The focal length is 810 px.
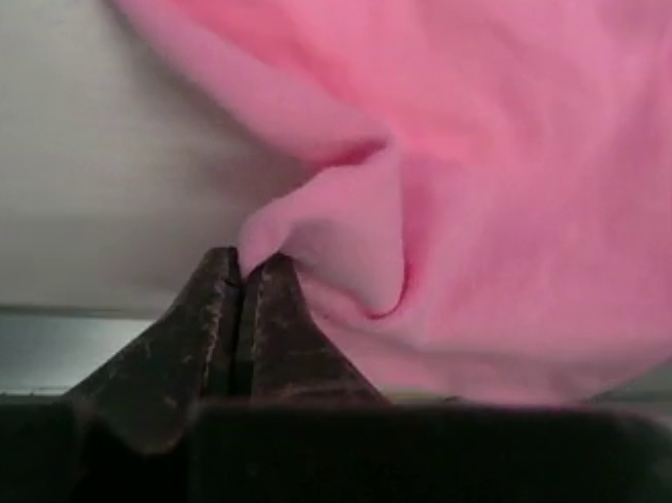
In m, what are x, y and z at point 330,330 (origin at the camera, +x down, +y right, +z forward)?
(0.017, -0.001, 0.176)

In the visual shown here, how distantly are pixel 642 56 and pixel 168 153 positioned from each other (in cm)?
11.0

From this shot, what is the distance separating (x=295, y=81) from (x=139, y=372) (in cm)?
8.5

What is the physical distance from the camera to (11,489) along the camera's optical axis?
0.110 ft

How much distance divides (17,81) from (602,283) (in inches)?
5.45

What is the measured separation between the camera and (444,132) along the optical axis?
17.9cm

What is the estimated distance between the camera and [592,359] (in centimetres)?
19.4

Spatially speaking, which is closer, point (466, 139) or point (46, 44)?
point (46, 44)

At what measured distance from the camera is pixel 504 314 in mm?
186

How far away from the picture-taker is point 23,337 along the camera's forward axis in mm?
176

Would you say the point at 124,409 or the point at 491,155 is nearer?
the point at 124,409

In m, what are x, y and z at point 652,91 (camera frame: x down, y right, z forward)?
(-0.038, 0.074, 0.191)

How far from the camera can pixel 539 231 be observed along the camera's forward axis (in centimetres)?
19.1

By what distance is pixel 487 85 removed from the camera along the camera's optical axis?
178 mm

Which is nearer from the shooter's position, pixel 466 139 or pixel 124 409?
pixel 124 409

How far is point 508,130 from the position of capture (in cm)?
18.4

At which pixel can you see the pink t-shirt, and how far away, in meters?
(524, 29), 0.174 meters

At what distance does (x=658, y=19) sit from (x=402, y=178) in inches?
2.81
